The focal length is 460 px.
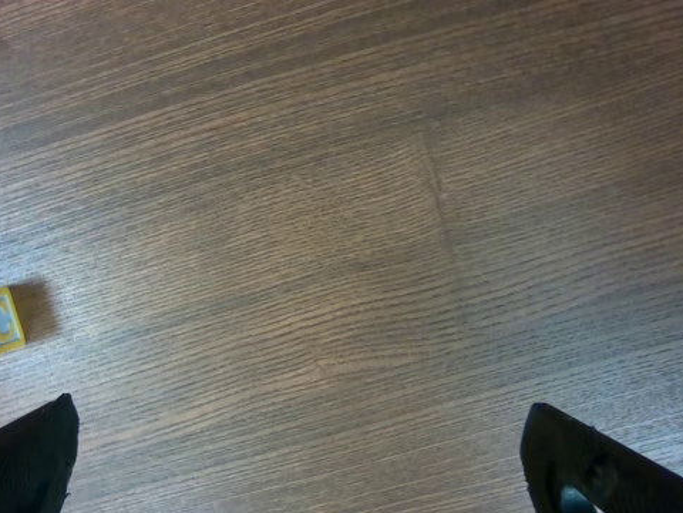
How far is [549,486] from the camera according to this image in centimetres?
8.9

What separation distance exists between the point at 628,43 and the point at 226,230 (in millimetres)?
210

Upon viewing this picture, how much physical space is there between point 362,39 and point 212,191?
101 millimetres

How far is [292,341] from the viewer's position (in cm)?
22.2

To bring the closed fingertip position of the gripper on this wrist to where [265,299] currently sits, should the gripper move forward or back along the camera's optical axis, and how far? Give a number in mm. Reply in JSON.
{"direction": "forward", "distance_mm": 125}

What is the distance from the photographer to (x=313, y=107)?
218mm

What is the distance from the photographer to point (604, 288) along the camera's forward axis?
0.23 meters

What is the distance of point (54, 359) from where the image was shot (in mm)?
212

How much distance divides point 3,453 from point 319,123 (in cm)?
18.3

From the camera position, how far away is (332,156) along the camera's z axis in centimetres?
22.0

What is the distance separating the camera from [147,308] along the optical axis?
0.21 metres

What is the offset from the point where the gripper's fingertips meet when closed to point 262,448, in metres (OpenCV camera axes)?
(-0.030, 0.059, 0.128)

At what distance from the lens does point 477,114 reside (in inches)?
8.85

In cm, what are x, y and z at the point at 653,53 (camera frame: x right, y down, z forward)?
(14.7, -9.6, 23.1)

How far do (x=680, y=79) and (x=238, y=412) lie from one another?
0.868ft

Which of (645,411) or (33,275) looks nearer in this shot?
(33,275)

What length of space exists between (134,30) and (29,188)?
91mm

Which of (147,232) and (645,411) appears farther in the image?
(645,411)

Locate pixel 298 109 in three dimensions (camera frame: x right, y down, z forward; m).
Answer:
(-0.021, -0.070, 0.218)

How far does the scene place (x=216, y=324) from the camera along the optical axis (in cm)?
21.8

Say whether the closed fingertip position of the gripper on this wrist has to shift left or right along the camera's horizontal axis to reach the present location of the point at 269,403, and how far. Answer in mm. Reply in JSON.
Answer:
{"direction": "left", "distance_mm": 26}

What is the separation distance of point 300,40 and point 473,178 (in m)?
0.10

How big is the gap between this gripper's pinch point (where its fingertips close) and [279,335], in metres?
0.13

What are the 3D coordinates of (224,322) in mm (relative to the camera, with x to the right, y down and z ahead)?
(-57, 32, 219)
